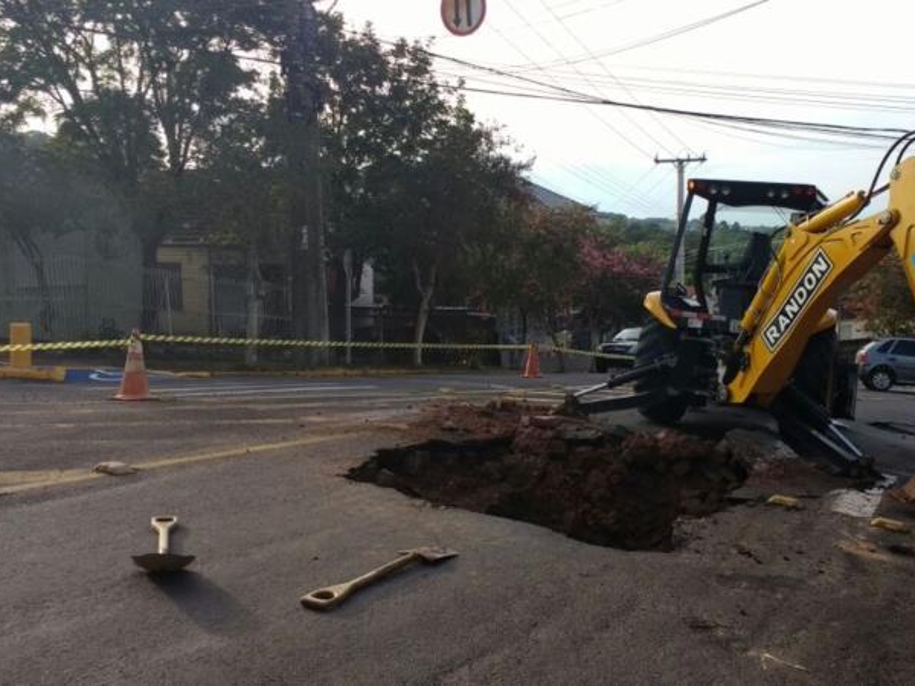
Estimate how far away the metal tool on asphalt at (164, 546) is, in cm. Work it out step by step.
Edge pixels: (130, 557), (195, 557)
Actual size ≈ 31.3 cm
Size in pixels = 195 - 130 = 65 px
Focal length ≈ 890 px
Distance from the camera = focal length × actual size / size in pixels = 890 × 31.3 / 65 = 428.6 cm
